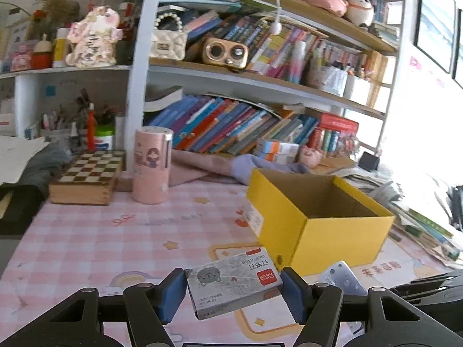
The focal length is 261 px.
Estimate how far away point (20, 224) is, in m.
0.40
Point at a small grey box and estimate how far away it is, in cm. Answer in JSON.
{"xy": [234, 287], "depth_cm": 13.4}
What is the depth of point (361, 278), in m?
0.45
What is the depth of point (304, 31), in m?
0.72
